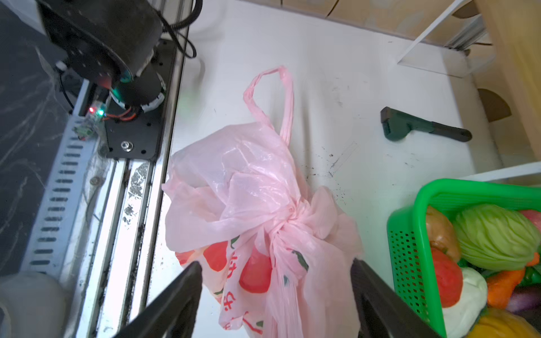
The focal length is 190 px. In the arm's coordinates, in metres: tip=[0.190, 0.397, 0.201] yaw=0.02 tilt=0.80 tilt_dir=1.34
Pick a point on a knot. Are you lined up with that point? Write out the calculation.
Knot: pixel (289, 216)
Spot straight below the gripper: (242, 243)
Offset right in the picture ≈ 0.024 m
Offset up in the picture ≈ 0.028 m
Picture right, in the arm's axes = (cos(yaw), sin(yaw)) = (cos(0.02), sin(0.02)) = (1.000, 0.020)
Picture up, in the arm's axes = (-sin(yaw), cos(yaw)) = (-0.020, 1.000)
Move = offset right × picture right + offset up × picture up = 0.024 × (1.000, 0.020) + 0.028 × (-0.020, 1.000) = (0.023, 0.028) m
Goal = tip + move = (0.190, 0.397) + (0.023, 0.028) = (0.213, 0.425) m
Distance to move = √(0.023² + 0.028²) = 0.036 m
Lined up (within 0.02 m)? 0.036 ≥ 0.02, so no
